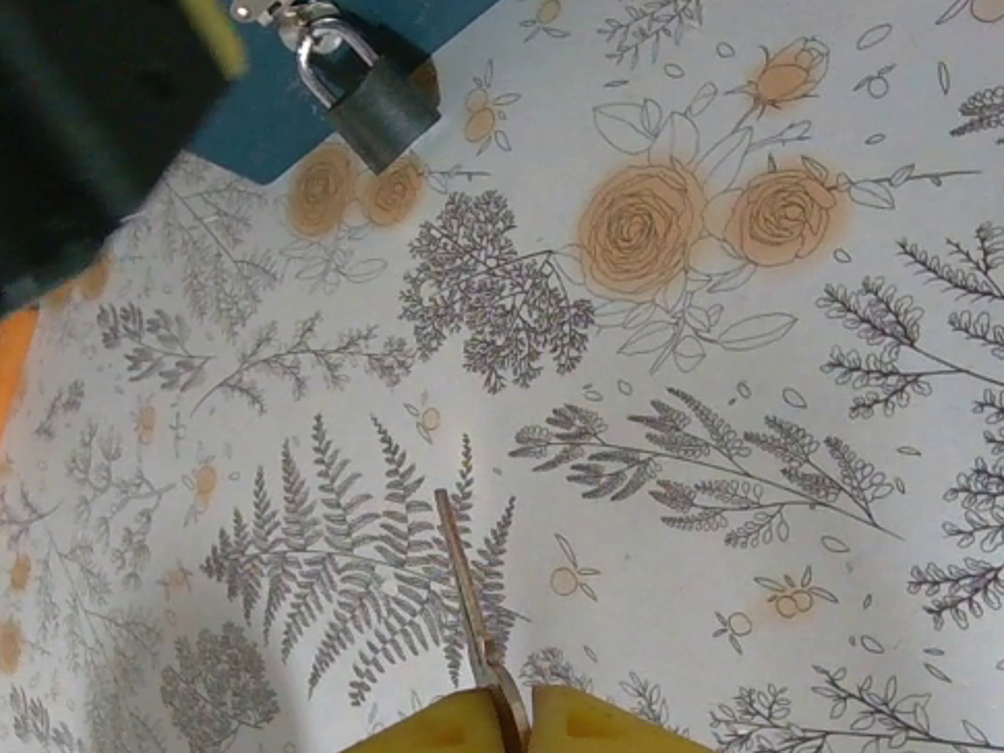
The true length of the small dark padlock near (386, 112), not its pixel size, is 50 millimetres.
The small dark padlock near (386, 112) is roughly 28 millimetres across.
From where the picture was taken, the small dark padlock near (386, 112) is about 277 millimetres away.
